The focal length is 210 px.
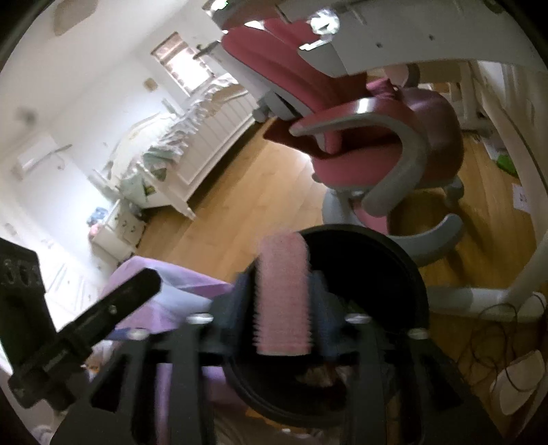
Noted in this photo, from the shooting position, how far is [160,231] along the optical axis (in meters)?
2.117

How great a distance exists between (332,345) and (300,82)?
1.280ft

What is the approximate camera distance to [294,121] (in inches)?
19.26

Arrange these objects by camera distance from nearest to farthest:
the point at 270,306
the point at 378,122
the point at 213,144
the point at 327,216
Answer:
the point at 270,306, the point at 378,122, the point at 327,216, the point at 213,144

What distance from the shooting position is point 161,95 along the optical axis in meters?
3.018

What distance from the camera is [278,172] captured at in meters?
1.451

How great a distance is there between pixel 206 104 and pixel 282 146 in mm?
863

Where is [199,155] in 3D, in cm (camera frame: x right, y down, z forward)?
(-68.8, -66.1, 176.1)

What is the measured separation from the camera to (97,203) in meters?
2.382

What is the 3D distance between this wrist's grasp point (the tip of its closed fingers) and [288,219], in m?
0.972

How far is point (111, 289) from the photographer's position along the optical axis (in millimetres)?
393

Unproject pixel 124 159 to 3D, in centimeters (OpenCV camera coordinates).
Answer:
(-249.1, -114.6, 271.6)

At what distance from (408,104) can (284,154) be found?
1216 mm

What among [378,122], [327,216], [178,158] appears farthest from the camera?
[178,158]

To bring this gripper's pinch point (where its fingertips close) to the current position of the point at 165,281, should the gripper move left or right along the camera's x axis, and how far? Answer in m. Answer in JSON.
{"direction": "left", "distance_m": 0.183}

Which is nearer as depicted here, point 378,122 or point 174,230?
point 378,122

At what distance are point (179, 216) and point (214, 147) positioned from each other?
76.7cm

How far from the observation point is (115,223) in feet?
7.272

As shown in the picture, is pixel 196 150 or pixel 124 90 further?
pixel 124 90

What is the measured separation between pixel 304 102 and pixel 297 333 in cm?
37.0

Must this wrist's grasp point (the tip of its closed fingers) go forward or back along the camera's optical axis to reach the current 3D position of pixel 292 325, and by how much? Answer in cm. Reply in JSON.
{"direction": "back", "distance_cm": 2.7}

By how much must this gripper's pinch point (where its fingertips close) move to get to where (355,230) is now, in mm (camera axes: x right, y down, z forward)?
(109, -34, 152)

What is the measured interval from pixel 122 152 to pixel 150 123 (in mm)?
754

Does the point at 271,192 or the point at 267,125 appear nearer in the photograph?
the point at 271,192

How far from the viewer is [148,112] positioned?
115.05 inches

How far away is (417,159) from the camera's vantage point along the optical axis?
0.246 meters

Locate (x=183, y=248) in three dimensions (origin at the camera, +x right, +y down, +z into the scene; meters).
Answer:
(-0.729, 0.153, 1.568)
